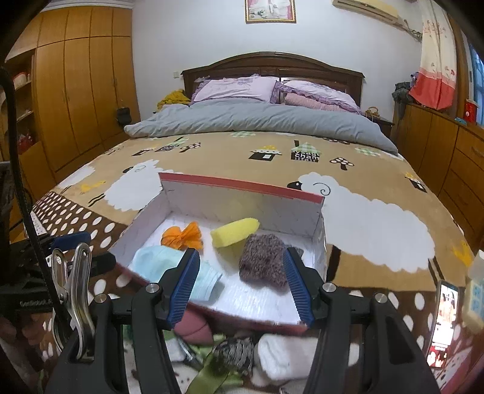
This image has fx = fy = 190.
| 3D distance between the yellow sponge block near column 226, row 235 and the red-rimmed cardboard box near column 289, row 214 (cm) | 10.2 |
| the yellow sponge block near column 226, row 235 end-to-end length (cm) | 6.6 |
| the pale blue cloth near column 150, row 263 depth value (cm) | 22.5 |
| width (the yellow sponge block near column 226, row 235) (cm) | 2.6 |
